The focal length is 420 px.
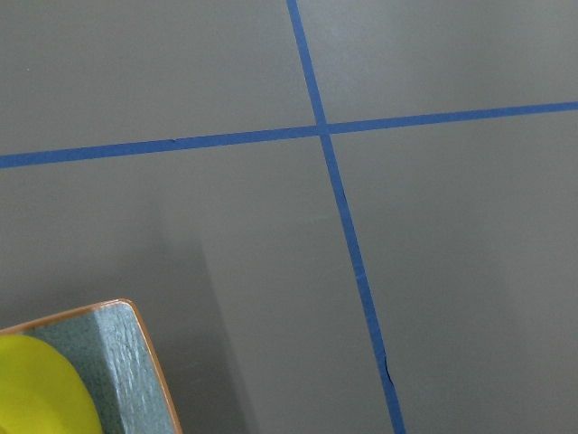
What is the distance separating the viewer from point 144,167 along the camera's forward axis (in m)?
0.337

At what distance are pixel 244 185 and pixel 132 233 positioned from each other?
0.097m

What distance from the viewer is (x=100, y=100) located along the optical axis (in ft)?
1.119

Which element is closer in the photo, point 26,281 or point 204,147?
point 26,281

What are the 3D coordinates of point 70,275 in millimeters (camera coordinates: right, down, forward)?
(-159, 41, 305)

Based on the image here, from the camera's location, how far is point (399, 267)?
375mm

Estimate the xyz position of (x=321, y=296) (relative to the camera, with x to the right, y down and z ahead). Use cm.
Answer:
(2.7, 6.5, 35.0)

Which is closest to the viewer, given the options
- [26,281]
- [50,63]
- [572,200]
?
[26,281]

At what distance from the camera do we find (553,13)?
511 millimetres

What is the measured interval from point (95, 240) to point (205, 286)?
3.50 inches

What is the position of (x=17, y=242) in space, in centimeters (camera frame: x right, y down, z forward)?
(-19.6, 1.7, 30.1)

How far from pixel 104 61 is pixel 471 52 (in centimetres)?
37.5

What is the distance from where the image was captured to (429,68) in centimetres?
43.8

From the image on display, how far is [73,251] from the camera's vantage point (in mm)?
310

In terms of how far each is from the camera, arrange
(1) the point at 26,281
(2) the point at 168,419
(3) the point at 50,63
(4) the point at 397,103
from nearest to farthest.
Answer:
(2) the point at 168,419, (1) the point at 26,281, (3) the point at 50,63, (4) the point at 397,103

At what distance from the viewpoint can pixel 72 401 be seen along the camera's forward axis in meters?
0.224

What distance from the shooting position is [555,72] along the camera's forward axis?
0.486 m

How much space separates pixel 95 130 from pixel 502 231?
0.382 metres

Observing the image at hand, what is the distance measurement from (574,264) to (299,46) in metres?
0.353

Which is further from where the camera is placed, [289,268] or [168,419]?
[289,268]

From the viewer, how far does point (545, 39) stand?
1.624ft

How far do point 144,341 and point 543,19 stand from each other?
563 mm

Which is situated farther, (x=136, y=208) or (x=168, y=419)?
(x=136, y=208)
